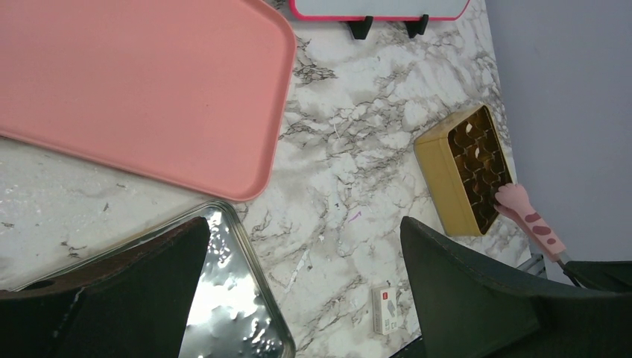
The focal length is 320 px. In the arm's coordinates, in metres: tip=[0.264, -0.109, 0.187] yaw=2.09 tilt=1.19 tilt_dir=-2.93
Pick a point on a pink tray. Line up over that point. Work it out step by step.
Pink tray: pixel (145, 81)
Where the gripper would land: (188, 237)
Error right in the picture ≈ -0.049 m
Error up in the picture ≈ 0.130 m
Picture right, in the arm's axes = (cos(yaw), sin(yaw)) = (cos(2.09), sin(2.09)) = (-0.496, 0.868)
Picture up, in the arm's axes = (-sin(yaw), cos(yaw)) = (-0.868, -0.496)
Move = error right · picture right + error up · picture up = -0.049 · (-0.496, 0.868) + 0.130 · (-0.868, -0.496) = (-0.089, -0.107) m
New position = tip + move = (0.264, -0.109) + (-0.089, -0.107) = (0.175, -0.216) m
Length of the move = √((-0.089)² + (-0.107)²) = 0.139 m
Lined up to begin with (within 0.02 m)? 0.139 ≥ 0.02, so no
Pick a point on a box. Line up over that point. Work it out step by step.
Box: pixel (384, 294)
Where the gripper would land: (188, 237)
Error right in the picture ≈ 0.246 m
Error up in the picture ≈ -0.065 m
Picture right, in the arm's axes = (cos(yaw), sin(yaw)) = (cos(2.09), sin(2.09)) = (-0.496, 0.868)
Picture up, in the arm's axes = (-sin(yaw), cos(yaw)) = (-0.868, -0.496)
Move = error right · picture right + error up · picture up = 0.246 · (-0.496, 0.868) + (-0.065) · (-0.868, -0.496) = (-0.066, 0.246) m
New position = tip + move = (0.264, -0.109) + (-0.066, 0.246) = (0.198, 0.137) m
Length of the move = √((-0.066)² + 0.246²) = 0.255 m
Lined up to begin with (within 0.02 m)? 0.255 ≥ 0.02, so no
